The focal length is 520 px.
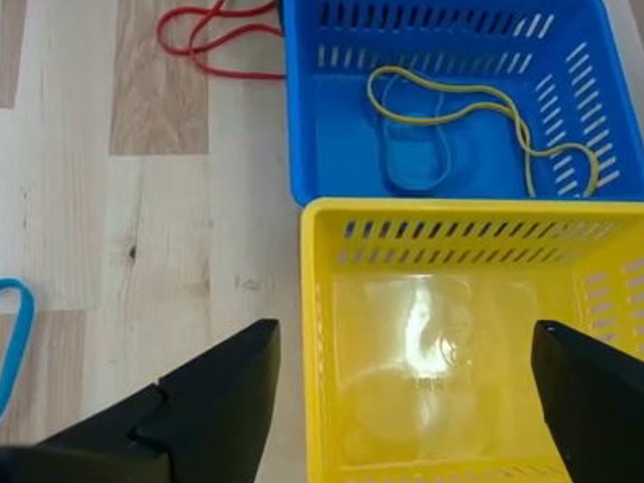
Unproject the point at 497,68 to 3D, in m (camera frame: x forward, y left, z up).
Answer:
(0.283, -0.097, 0.095)

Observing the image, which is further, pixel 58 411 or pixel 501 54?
pixel 501 54

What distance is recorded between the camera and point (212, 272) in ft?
0.792

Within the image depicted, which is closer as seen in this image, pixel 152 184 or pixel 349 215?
pixel 349 215

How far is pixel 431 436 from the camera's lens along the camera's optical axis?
223 mm

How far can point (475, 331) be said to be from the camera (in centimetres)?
24.0

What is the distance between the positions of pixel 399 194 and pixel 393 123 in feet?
0.133

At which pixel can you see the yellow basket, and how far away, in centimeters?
(488, 235), 21.5 centimeters

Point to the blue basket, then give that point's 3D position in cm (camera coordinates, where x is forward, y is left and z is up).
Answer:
[446,16], at (25.2, -6.1, 10.9)

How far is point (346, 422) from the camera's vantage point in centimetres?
22.1

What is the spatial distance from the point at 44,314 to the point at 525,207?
203 mm

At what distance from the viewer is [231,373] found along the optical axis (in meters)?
0.080

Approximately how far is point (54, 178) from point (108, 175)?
0.024 m

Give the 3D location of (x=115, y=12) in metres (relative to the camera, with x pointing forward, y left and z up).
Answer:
(0.283, 0.108, 0.120)

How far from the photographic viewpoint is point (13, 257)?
0.236 metres

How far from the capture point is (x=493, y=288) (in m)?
0.247

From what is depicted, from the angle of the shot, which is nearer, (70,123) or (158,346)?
(158,346)

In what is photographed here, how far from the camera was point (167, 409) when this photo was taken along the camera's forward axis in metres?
0.069

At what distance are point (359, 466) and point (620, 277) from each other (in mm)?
140
